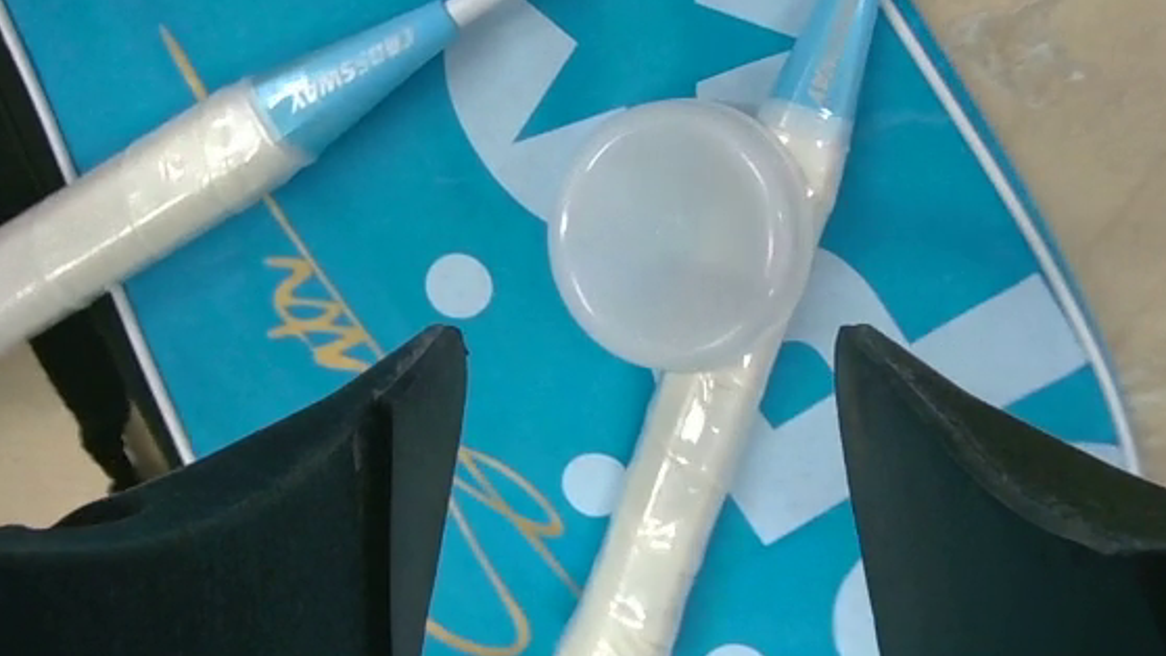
**From this photo, how wide is the white cap at (684, 228)? Roughly is fine.**
~62 mm

**Give me the depth of the white cap at (684, 228). Roughly is fine.**
~218 mm

